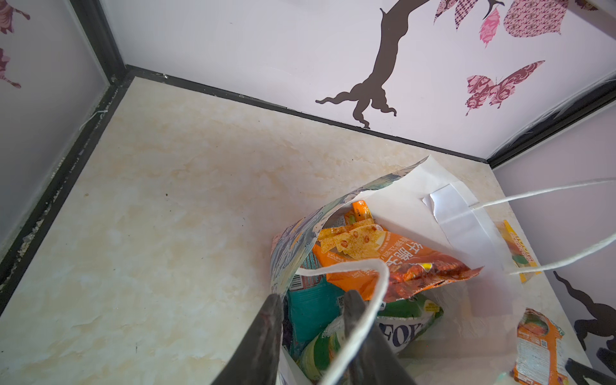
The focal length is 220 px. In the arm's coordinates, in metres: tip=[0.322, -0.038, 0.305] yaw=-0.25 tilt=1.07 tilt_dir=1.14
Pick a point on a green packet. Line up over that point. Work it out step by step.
Green packet: pixel (407, 317)
Where the gripper would land: (250, 326)
Error right in the image ~ 0.136 m
Error up in the image ~ 0.003 m
Image right, in the arm's axes = (cos(yaw), sin(yaw)) = (cos(-0.25), sin(-0.25)) = (0.969, -0.247)
Image up, in the arm's axes = (-sin(yaw), cos(yaw)) = (0.247, 0.969)
Move = error right * image right + error up * image up = 0.136 * (0.969, -0.247) + 0.003 * (0.247, 0.969) = (0.133, -0.031) m
Goal = tip + move = (0.322, -0.038) + (0.133, -0.031) = (0.455, -0.069) m
Length of the move = sqrt(0.133**2 + (-0.031)**2) = 0.137 m
Lined up before moving (within 0.02 m)? 0.137 >= 0.02, so no
